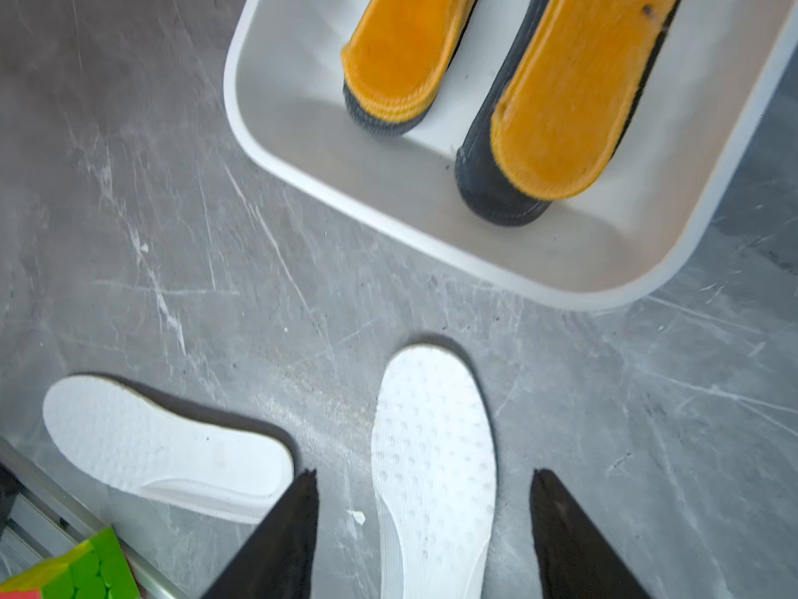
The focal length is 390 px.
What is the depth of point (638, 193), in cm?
22.8
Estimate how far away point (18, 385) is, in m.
0.34
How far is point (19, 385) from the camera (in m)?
0.33
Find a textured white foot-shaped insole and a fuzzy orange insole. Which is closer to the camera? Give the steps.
Textured white foot-shaped insole: pixel (212, 470), depth ≈ 28.3 cm
Fuzzy orange insole: pixel (399, 48), depth ≈ 22.5 cm
Comparison: 22.5 < 28.3
Closer: fuzzy orange insole
